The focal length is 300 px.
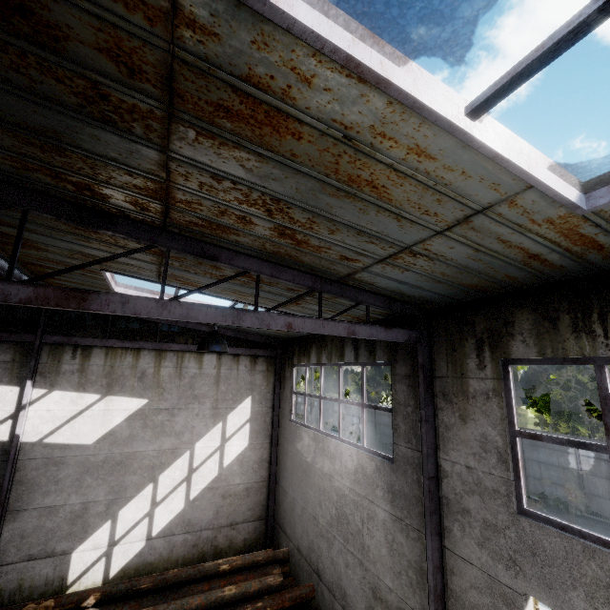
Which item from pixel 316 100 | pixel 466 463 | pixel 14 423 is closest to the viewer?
pixel 316 100

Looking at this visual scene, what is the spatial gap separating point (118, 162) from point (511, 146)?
331 centimetres

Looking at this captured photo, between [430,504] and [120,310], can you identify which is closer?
[120,310]

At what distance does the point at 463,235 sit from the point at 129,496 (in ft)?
39.3

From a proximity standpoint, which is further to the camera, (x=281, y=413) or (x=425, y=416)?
(x=281, y=413)

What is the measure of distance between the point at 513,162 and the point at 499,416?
3812 mm

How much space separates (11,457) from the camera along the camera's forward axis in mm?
8586

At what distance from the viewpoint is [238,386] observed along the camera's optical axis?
468 inches

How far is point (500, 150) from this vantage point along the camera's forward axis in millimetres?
2148

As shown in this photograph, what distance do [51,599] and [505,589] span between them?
8232mm

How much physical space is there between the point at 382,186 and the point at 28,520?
12685 millimetres

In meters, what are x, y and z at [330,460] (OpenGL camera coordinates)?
(0.70, -4.33, -8.47)

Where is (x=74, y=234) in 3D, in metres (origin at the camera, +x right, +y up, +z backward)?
(-3.54, 1.08, -4.70)

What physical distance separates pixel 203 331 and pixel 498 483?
390 inches

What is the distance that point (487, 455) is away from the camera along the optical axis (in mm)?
4621

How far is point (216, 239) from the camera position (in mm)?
4203

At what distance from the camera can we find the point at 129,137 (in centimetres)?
253

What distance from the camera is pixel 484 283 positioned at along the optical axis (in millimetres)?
4465

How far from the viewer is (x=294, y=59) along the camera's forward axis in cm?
175

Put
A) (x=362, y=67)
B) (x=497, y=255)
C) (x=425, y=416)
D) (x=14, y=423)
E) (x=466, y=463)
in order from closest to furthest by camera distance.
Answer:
(x=362, y=67), (x=497, y=255), (x=466, y=463), (x=425, y=416), (x=14, y=423)

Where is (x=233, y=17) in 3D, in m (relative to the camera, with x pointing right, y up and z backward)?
(-0.37, 1.49, -1.58)

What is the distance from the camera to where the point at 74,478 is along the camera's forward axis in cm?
928

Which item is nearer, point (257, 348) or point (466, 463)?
point (466, 463)
